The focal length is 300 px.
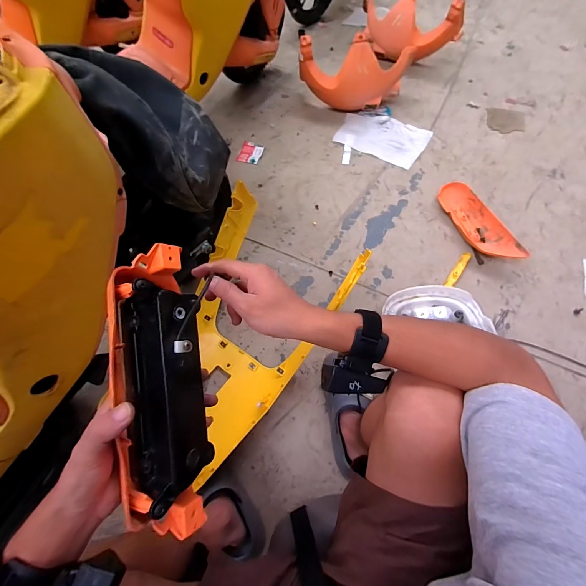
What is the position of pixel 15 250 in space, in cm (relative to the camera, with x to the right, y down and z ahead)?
(-29.9, -4.6, 32.5)

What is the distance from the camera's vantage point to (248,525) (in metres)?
0.594

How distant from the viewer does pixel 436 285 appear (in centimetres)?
83.8

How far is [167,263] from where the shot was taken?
0.984ft

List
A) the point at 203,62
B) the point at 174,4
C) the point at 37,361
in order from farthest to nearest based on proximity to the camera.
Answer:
1. the point at 203,62
2. the point at 174,4
3. the point at 37,361

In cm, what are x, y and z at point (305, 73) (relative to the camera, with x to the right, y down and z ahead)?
(4.9, -83.2, 114.4)

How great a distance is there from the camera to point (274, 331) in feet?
1.060

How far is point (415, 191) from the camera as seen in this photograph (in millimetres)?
1021

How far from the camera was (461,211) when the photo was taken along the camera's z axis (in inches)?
37.82

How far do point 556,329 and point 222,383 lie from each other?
87.5 centimetres

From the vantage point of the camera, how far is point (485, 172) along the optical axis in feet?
3.452

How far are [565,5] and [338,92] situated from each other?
1492mm

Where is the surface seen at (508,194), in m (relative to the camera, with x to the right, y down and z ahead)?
(0.717, -0.329, 1.005)

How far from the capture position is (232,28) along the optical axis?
974mm

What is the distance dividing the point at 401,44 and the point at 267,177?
897 mm

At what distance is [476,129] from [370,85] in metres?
0.439

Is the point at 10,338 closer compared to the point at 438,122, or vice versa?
the point at 10,338

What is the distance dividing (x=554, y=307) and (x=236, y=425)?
880 millimetres

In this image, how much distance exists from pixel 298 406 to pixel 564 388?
0.649 meters

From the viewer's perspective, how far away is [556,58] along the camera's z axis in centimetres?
132.2

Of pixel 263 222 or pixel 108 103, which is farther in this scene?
pixel 263 222

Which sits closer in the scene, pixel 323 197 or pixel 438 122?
pixel 323 197

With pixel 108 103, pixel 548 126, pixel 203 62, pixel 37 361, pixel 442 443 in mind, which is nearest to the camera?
pixel 442 443
